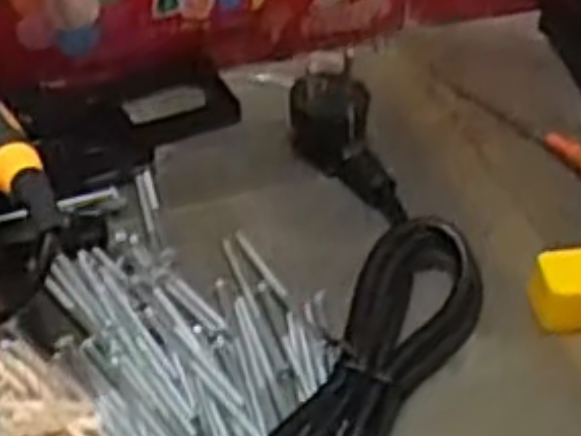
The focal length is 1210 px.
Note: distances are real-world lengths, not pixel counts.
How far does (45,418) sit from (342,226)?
5.89 inches

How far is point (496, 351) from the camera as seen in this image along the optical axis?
44.8 centimetres

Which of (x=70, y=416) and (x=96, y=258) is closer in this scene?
(x=70, y=416)

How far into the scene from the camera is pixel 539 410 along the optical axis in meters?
0.43

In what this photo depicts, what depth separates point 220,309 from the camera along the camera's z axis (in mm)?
457

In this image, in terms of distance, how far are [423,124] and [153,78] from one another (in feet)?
0.41

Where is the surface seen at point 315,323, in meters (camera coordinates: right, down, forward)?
(0.010, 0.040, 0.455)

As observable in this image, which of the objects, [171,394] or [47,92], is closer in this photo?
[171,394]

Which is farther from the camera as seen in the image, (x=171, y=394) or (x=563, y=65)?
(x=563, y=65)

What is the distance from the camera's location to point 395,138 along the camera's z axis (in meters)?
0.56

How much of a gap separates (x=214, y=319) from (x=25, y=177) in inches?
4.29

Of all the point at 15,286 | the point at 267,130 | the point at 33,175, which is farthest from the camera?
the point at 267,130

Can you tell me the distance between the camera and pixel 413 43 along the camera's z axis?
612 mm

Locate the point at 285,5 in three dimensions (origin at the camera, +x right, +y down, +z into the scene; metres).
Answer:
(-0.002, -0.097, 0.560)

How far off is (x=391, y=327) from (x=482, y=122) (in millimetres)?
135

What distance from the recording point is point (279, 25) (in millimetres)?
568

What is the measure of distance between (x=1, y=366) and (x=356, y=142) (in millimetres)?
178

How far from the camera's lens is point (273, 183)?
515 millimetres

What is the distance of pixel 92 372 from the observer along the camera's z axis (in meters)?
0.43

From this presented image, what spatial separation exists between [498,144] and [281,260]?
0.12 metres

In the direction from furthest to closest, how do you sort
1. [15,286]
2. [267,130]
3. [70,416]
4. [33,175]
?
[267,130] > [15,286] > [70,416] > [33,175]

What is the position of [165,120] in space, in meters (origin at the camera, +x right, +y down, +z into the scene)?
(-0.055, -0.043, 0.540)

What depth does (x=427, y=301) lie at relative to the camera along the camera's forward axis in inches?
18.36
